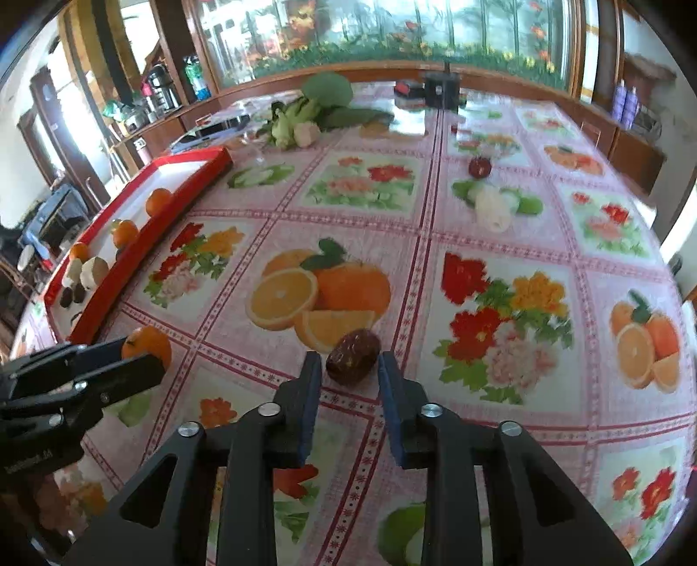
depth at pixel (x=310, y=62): 904 millimetres
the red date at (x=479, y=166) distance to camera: 204 millimetres
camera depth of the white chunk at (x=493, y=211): 159 millimetres
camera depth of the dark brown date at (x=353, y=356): 121 millimetres
